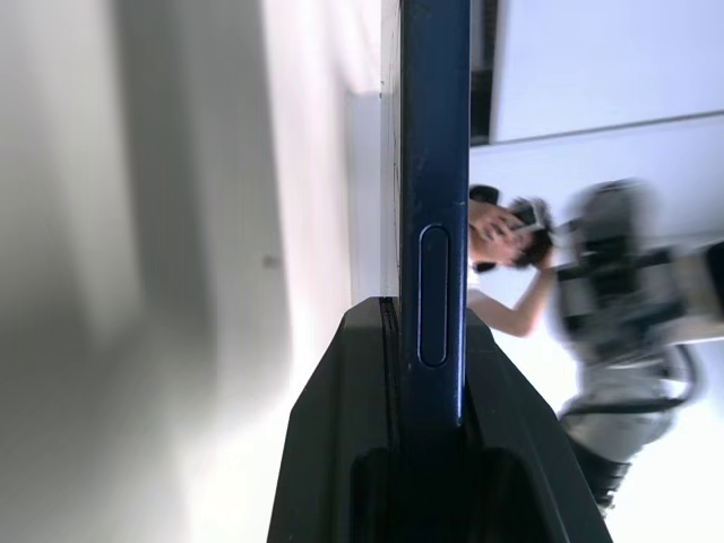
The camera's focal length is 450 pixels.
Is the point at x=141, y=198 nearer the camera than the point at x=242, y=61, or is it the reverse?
The point at x=141, y=198
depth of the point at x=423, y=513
Approx. 0.062 m
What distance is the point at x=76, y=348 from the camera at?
Approx. 0.082 m
